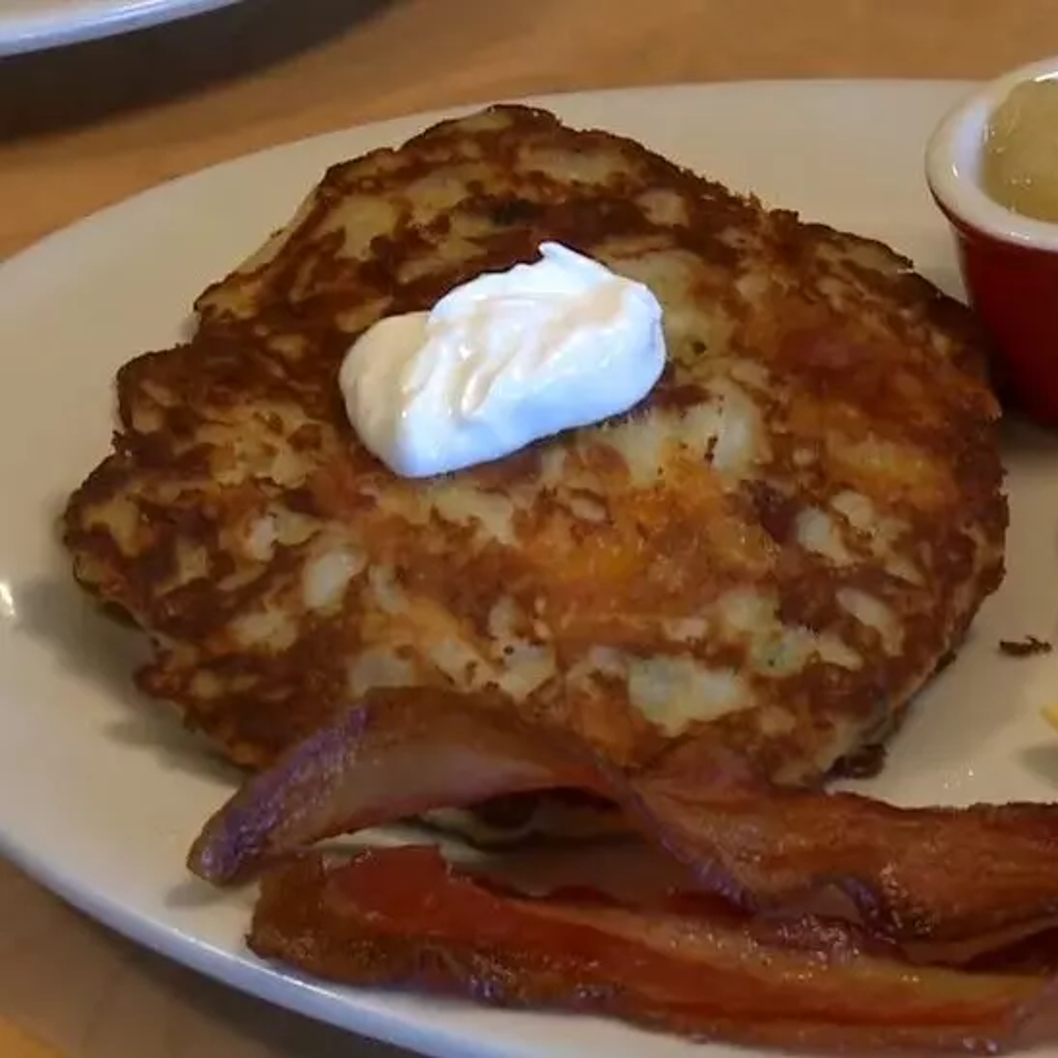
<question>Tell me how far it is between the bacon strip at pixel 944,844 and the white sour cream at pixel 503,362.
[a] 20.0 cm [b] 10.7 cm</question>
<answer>[b] 10.7 cm</answer>
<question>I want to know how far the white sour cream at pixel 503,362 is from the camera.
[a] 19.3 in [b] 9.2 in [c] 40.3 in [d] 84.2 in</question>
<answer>[a] 19.3 in</answer>
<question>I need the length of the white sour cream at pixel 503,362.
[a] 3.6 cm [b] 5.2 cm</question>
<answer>[b] 5.2 cm</answer>
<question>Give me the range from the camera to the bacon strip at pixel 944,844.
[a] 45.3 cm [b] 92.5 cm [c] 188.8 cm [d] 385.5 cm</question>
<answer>[a] 45.3 cm</answer>
